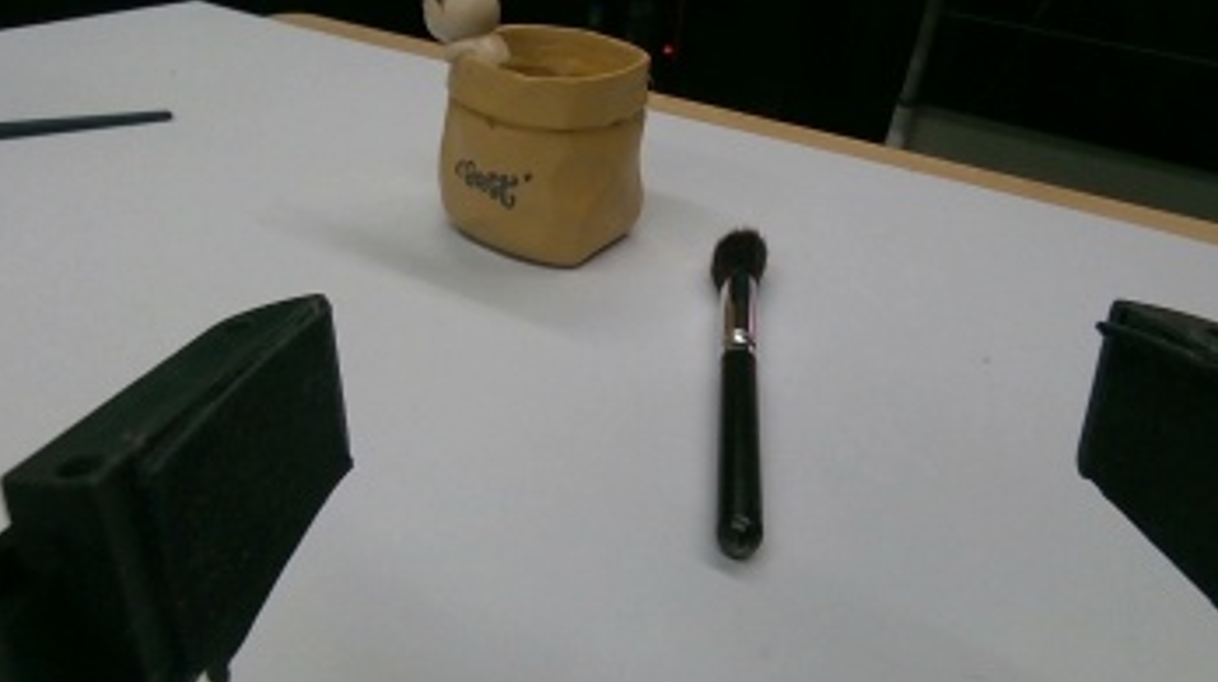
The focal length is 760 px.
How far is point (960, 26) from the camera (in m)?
1.54
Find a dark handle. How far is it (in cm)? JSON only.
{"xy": [740, 505], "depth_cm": 18.8}
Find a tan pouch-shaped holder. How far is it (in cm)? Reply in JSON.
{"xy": [544, 124], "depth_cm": 27.1}
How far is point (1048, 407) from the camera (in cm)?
25.0
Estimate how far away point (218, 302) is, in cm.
26.9
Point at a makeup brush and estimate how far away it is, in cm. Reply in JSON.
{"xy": [740, 260], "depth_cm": 28.7}
